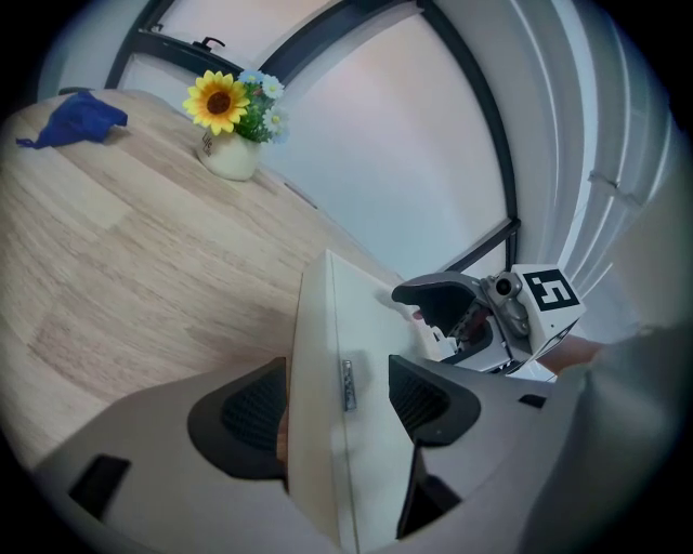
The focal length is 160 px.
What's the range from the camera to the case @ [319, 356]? 11 cm
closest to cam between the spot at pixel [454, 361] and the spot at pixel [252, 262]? The spot at pixel [454, 361]
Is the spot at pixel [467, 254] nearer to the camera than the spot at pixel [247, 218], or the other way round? The spot at pixel [247, 218]
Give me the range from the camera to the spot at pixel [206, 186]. 18 cm
